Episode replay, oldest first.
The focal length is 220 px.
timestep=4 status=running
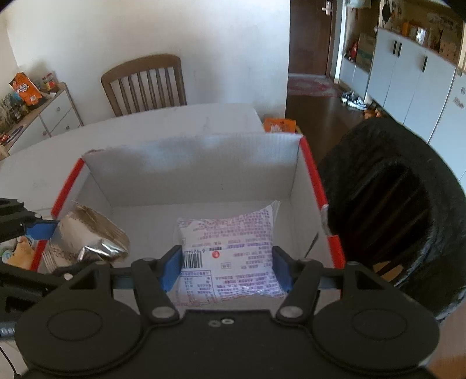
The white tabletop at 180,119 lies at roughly 45.6 cm from the camera.
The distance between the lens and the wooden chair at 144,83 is 99.0 cm.
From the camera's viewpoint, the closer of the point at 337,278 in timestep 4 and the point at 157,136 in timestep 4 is the point at 337,278 in timestep 4.
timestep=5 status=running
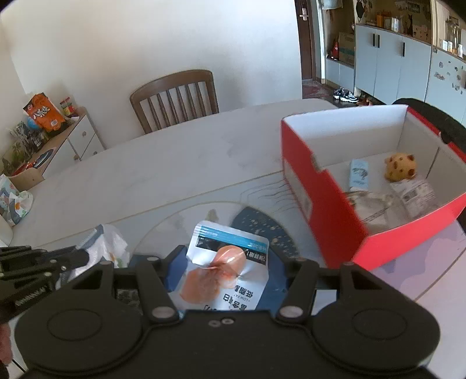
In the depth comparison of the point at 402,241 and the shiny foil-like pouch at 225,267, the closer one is the shiny foil-like pouch at 225,267.
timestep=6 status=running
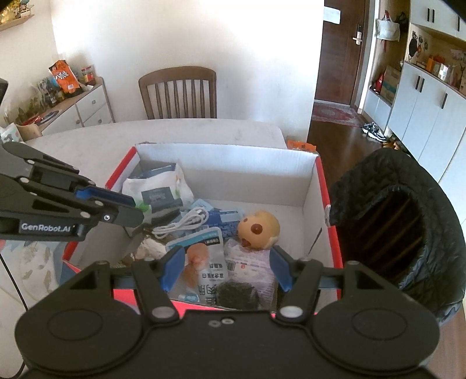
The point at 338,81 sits 229.0 cm from the camera.
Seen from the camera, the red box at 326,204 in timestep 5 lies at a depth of 21.4 cm.
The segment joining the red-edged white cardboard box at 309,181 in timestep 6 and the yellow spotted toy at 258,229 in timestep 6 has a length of 12.3 cm.
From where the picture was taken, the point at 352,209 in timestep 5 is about 16.3 cm away.
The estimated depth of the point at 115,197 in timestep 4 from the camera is 29.3 cm.
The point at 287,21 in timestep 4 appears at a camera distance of 77.5 cm.
